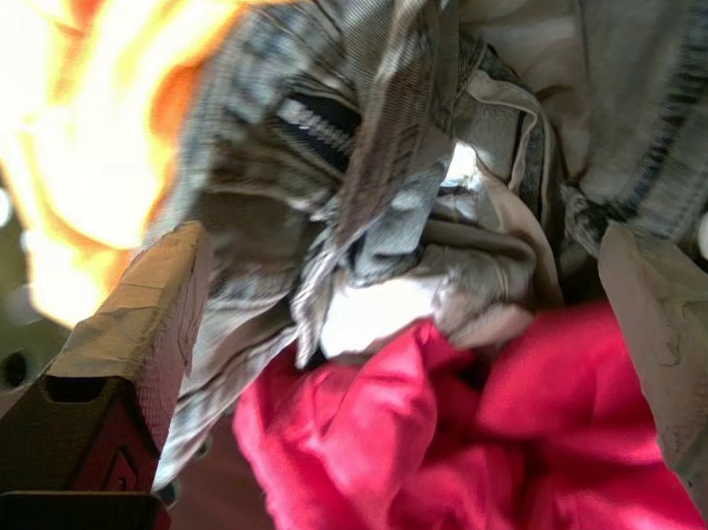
Q: How far off is the point at [378, 395] from whoever took this picture (millimetres)? Answer in JSON.
A: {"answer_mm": 185}
Q: 100 millimetres — is the point at [487, 110] closer than that to the camera? Answer in JSON.
A: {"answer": false}
Q: At what distance from the camera does the point at [400, 310] appear (millimetres)? Answer in JSON.
A: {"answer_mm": 189}
Q: Tell me how far it is between the point at [487, 110] and the point at [411, 379]. Answer in millimetres. Answer in JSON.
A: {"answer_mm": 96}
Q: Report the depth value at the point at [506, 523]. Answer in millimetres. Answer in JSON.
A: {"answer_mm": 174}
